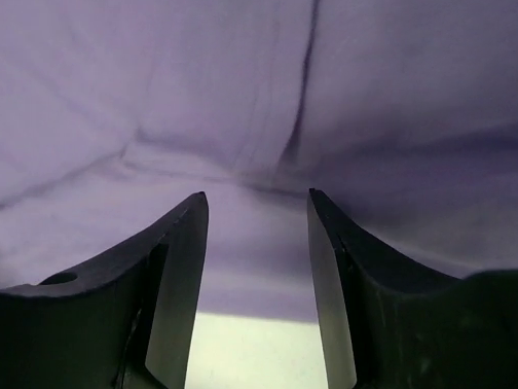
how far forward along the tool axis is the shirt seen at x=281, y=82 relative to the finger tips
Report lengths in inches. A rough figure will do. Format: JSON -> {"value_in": 1}
